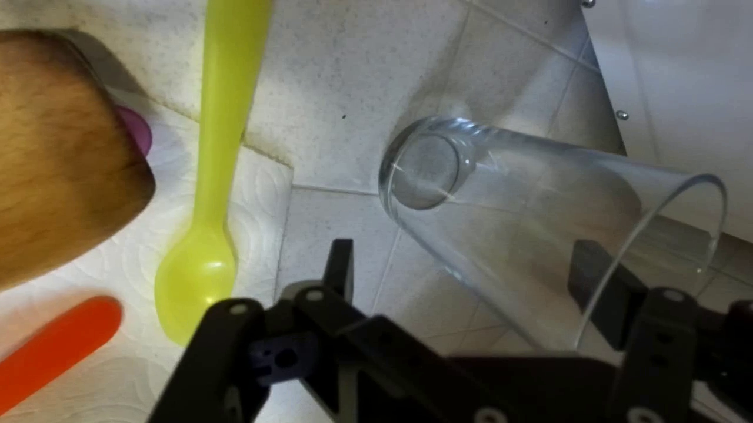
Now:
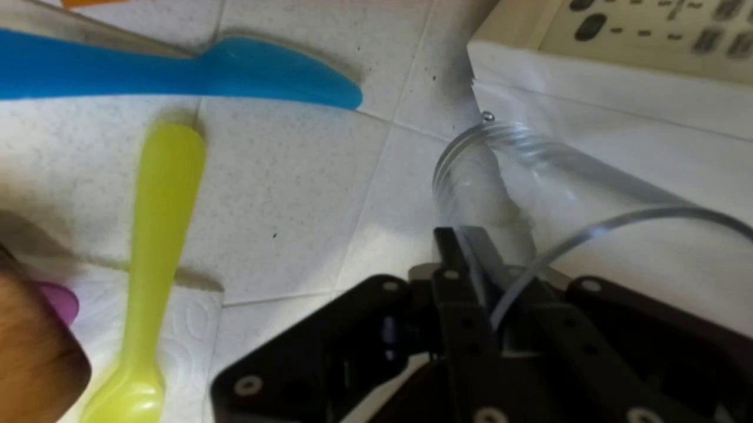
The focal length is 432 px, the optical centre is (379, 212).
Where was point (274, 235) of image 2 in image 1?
[343, 116]
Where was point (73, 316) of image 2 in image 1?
[147, 146]
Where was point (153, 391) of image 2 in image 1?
[225, 253]
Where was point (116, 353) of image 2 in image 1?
[189, 210]
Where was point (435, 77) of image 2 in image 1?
out of view
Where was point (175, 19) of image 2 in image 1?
out of view
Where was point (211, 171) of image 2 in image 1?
[277, 28]
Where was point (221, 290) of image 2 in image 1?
[290, 167]
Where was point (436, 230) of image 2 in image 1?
moved
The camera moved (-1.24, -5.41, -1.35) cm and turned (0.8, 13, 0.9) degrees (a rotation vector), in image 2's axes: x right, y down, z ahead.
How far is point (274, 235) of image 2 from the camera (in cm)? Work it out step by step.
Match in image 1: (343, 116)
Lens distortion: small
Without the rotation = (343, 116) rotated by (-0.8, -13, -0.9) degrees = (239, 119)
Parallax in y = 119 − 235 = -116 px
Pixels from centre = 119 − 212 = -93 px
Depth = (focal length × move down − pixels from centre × move ahead) ÷ parallax = (432 × (-5.41) − (-93) × (-1.35)) ÷ (-116) = (-2337.12 − 125.55) ÷ (-116) = -2462.67 ÷ (-116) = 21.2 cm
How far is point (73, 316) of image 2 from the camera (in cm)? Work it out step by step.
Match in image 1: (147, 146)
Lens distortion: small
Without the rotation = (147, 146) rotated by (-0.8, -13, -0.9) degrees = (0, 147)
Parallax in y = 147 − 316 = -169 px
Pixels from centre = 147 − 212 = -65 px
Depth = (focal length × move down − pixels from centre × move ahead) ÷ parallax = (432 × (-5.41) − (-65) × (-1.35)) ÷ (-169) = (-2337.12 − 87.75) ÷ (-169) = -2424.87 ÷ (-169) = 14.3 cm
